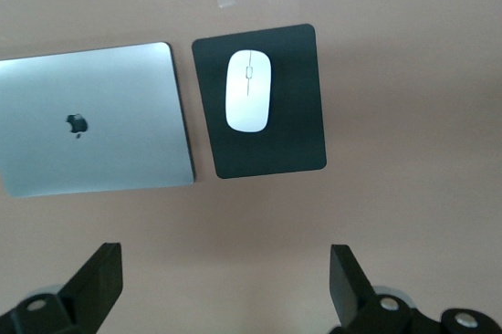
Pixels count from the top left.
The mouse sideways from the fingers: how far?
Right by 1.0 cm

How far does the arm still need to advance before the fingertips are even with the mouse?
Around 30.4 cm

